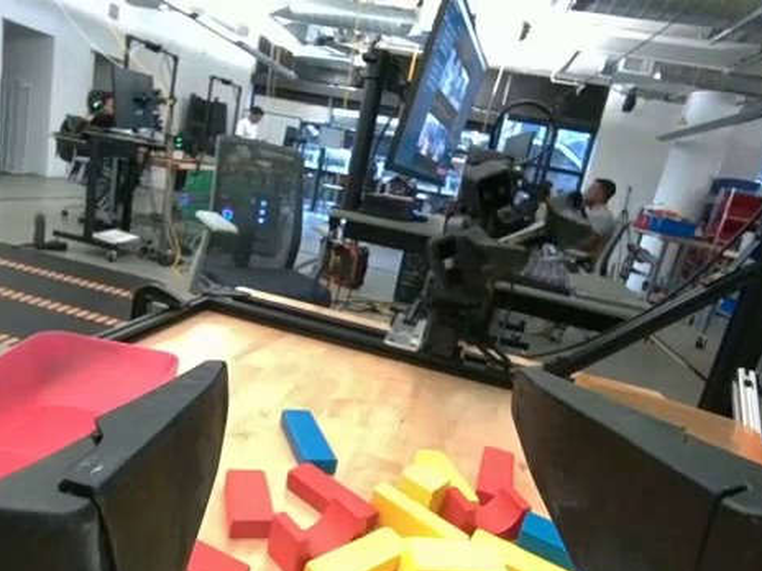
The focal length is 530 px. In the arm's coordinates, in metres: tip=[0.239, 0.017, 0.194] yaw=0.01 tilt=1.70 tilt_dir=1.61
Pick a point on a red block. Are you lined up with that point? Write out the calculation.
Red block: at (248, 501)
Spot straight below the gripper: below the image
Gap right in the image ≈ -0.040 m
Gap up in the image ≈ 0.240 m
Image right, in the arm's axes = (cos(yaw), sin(yaw)) = (cos(0.01), sin(0.01)) = (1.000, 0.010)
Image up, in the arm's axes = (-sin(yaw), cos(yaw)) = (-0.010, 1.000)
Move = gap right × image right + gap up × image up = -0.040 × (1.000, 0.010) + 0.240 × (-0.010, 1.000) = (-0.042, 0.240) m
Target = tip + move = (0.239, 0.017) + (-0.042, 0.240) = (0.197, 0.257) m
Length of the move = √((-0.042)² + 0.240²) = 0.244 m
Lined up (within 0.02 m)? 0.244 ≥ 0.02, so no
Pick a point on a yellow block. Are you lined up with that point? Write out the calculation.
Yellow block: at (362, 563)
Spot straight below the gripper: below the image
Gap right in the image ≈ 0.042 m
Gap up in the image ≈ 0.195 m
Image right, in the arm's axes = (cos(yaw), sin(yaw)) = (cos(0.01), sin(0.01)) = (1.000, 0.010)
Image up, in the arm's axes = (-sin(yaw), cos(yaw)) = (-0.010, 1.000)
Move = gap right × image right + gap up × image up = 0.042 × (1.000, 0.010) + 0.195 × (-0.010, 1.000) = (0.040, 0.195) m
Target = tip + move = (0.239, 0.017) + (0.040, 0.195) = (0.279, 0.212) m
Length of the move = √(0.040² + 0.195²) = 0.199 m
Lined up (within 0.02 m)? 0.199 ≥ 0.02, so no
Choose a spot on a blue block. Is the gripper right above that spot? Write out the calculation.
Blue block: at (306, 440)
Spot straight below the gripper: below the image
Gap right in the image ≈ -0.004 m
Gap up in the image ≈ 0.337 m
Image right, in the arm's axes = (cos(yaw), sin(yaw)) = (cos(0.01), sin(0.01)) = (1.000, 0.010)
Image up, in the arm's axes = (-sin(yaw), cos(yaw)) = (-0.010, 1.000)
Move = gap right × image right + gap up × image up = -0.004 × (1.000, 0.010) + 0.337 × (-0.010, 1.000) = (-0.007, 0.337) m
Target = tip + move = (0.239, 0.017) + (-0.007, 0.337) = (0.232, 0.354) m
Length of the move = √((-0.007)² + 0.337²) = 0.337 m
Lined up (within 0.02 m)? 0.337 ≥ 0.02, so no
